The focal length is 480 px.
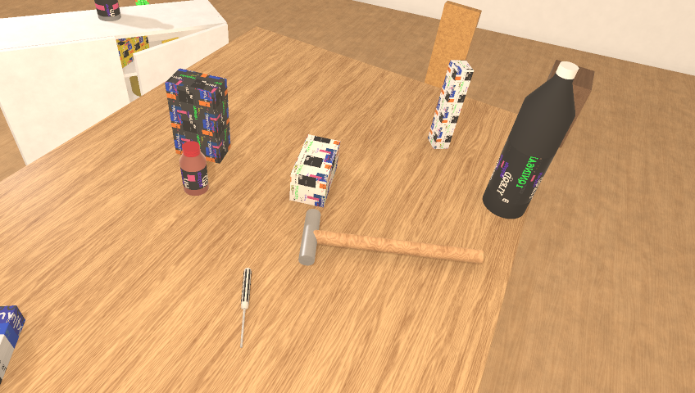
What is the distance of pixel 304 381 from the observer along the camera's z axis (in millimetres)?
663

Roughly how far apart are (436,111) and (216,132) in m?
0.475

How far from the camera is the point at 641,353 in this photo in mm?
1695

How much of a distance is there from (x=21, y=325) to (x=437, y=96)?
39.95 inches

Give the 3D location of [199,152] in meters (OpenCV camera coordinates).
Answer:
(-0.262, -0.078, 0.851)

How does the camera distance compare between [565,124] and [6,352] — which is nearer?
[6,352]

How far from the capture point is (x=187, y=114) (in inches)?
35.50

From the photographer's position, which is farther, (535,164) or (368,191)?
(368,191)

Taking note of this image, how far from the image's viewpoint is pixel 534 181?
0.887m

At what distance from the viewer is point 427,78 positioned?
265.7 cm

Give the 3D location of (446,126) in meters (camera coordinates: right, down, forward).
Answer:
(0.216, -0.153, 1.052)

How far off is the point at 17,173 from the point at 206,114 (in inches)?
14.24

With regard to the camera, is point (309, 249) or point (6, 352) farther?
point (309, 249)

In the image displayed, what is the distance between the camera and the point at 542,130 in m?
0.810

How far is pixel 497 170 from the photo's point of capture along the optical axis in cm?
92.1

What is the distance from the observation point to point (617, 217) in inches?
87.27

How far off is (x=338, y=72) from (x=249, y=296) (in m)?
0.749
